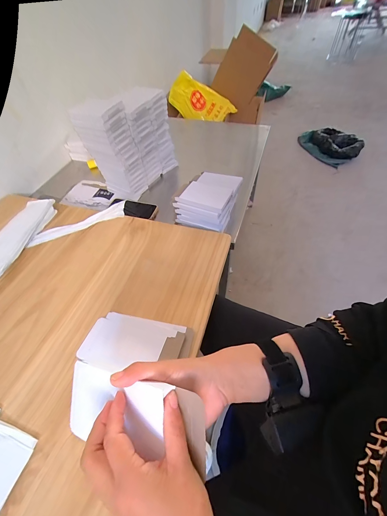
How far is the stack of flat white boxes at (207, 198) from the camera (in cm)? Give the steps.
Edge pixels: (174, 197), (232, 208)
Physical size: about 17.5 cm
Apparent size = sqrt((232 - 174)^2 + (208 - 197)^2) = 59 px
Focal length: about 230 px
Distance = focal length * physical size / apparent size = 230 * 17.5 / 59 = 68.2 cm
